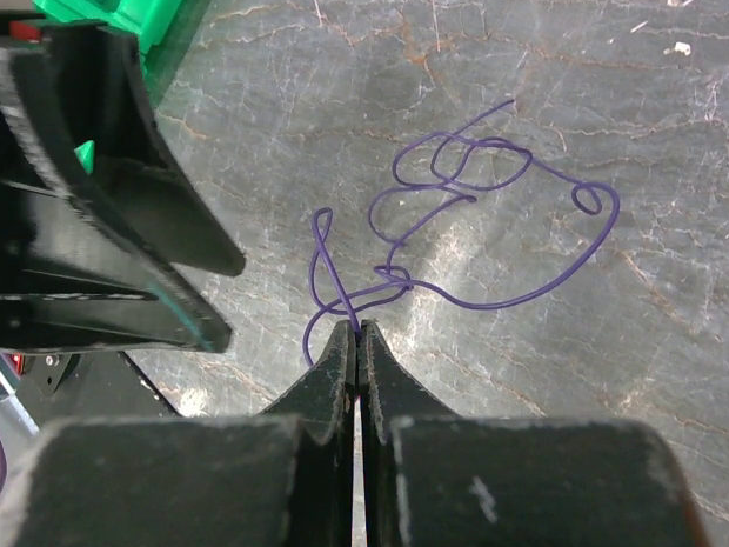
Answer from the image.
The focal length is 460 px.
the spot at pixel (395, 144) depth (from camera) (inches): 11
closest to lens, the spot at pixel (334, 94) or the spot at pixel (212, 253): spot at pixel (212, 253)
depth diff the spot at pixel (674, 399) - the spot at pixel (127, 464) (inches): 7
lens-to-spot at pixel (667, 197) distance (inches): 9
est. distance the spot at pixel (667, 197) to the spot at pixel (562, 505) (inches): 9
